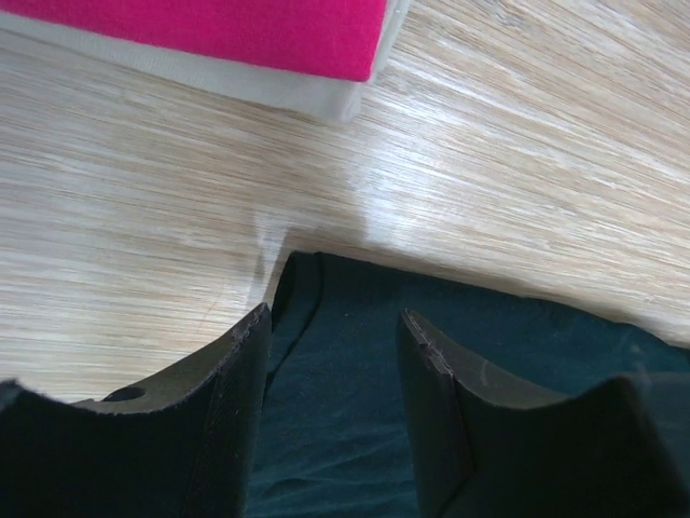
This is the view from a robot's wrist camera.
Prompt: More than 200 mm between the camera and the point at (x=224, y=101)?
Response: nope

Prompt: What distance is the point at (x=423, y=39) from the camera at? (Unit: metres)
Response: about 0.124 m

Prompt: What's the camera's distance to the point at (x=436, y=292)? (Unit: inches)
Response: about 6.9 in

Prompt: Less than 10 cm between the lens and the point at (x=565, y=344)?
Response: nope

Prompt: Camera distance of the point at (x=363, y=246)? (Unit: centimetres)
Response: about 16.4 cm

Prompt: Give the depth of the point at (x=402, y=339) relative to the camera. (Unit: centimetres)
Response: about 13.1 cm

